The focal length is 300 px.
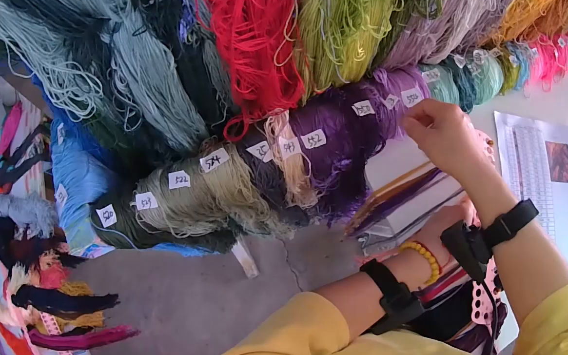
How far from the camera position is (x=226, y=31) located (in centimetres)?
21.3

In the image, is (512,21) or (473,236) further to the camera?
(512,21)

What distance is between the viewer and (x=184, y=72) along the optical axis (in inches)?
9.97

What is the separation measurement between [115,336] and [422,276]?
1.05 metres

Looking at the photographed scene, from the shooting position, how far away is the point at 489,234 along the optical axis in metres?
0.25

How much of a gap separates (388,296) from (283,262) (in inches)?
41.71

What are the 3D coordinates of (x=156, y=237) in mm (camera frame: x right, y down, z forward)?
(-165, 76, 357)

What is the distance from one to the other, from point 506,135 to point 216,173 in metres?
0.46

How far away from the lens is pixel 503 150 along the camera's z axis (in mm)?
402

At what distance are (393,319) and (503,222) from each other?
176 millimetres

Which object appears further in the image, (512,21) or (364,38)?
(512,21)

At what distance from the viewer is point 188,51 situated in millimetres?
223

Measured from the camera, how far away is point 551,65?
1.318 ft

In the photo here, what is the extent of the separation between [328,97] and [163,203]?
231 mm

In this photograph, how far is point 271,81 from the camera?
0.914ft

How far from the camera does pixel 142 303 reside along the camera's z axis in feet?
4.15

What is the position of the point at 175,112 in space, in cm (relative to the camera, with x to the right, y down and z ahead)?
(-11.4, -6.5, 29.4)

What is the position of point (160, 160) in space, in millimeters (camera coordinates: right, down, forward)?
(-151, -19, 343)

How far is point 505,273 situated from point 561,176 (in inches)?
12.96

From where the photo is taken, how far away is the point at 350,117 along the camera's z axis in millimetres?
347
